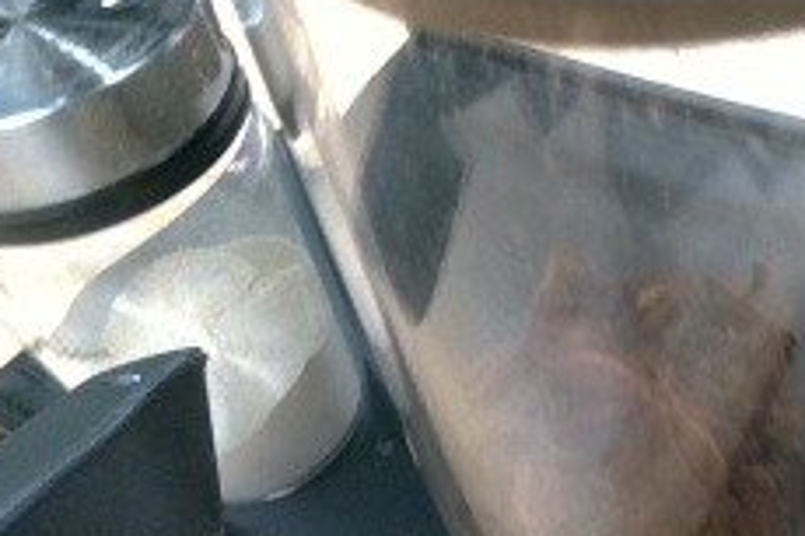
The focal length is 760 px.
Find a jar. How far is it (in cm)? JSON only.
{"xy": [40, 85], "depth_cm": 10.4}
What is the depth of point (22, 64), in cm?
10.6
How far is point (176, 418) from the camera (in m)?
0.076
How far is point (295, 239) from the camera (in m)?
0.148
